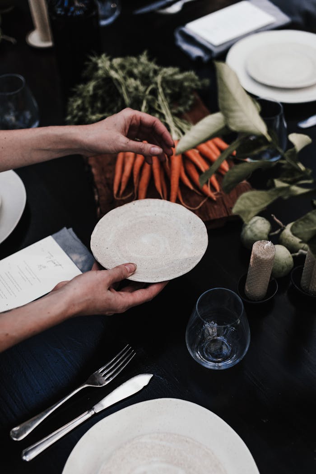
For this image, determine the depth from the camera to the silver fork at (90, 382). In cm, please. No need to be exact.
94 cm
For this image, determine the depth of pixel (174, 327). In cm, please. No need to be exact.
101 cm
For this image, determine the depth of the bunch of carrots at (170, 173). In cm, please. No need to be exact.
121 cm
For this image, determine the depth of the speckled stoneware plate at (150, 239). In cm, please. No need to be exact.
106 cm
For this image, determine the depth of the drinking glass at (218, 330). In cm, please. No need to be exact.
93 cm
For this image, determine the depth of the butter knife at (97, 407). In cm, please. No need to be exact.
91 cm
